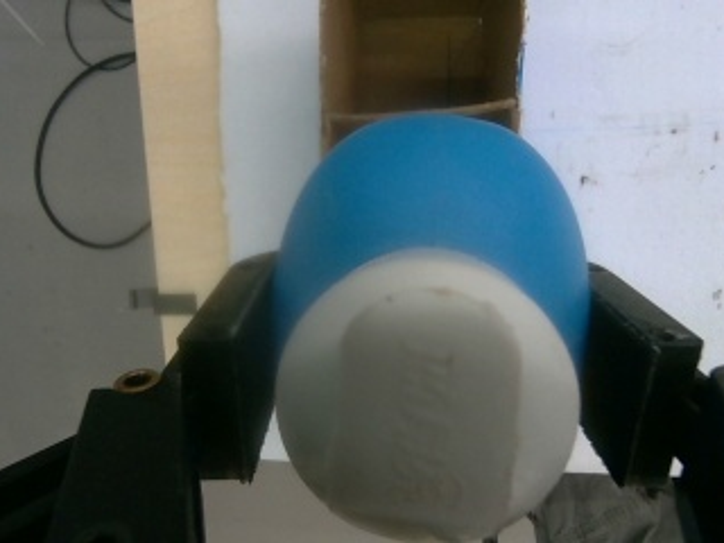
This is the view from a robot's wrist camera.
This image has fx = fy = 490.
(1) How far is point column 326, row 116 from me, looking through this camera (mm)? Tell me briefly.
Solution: That's 248 mm.
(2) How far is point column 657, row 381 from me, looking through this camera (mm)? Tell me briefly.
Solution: That's 72 mm.
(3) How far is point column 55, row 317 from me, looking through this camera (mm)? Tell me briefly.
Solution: That's 1197 mm.
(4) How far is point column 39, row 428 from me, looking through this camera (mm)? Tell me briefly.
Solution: That's 1254 mm.
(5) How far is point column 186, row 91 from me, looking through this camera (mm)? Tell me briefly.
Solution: That's 434 mm.
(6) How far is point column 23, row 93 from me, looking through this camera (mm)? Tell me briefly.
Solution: That's 1117 mm.
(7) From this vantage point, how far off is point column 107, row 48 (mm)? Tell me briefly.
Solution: 1077 mm.
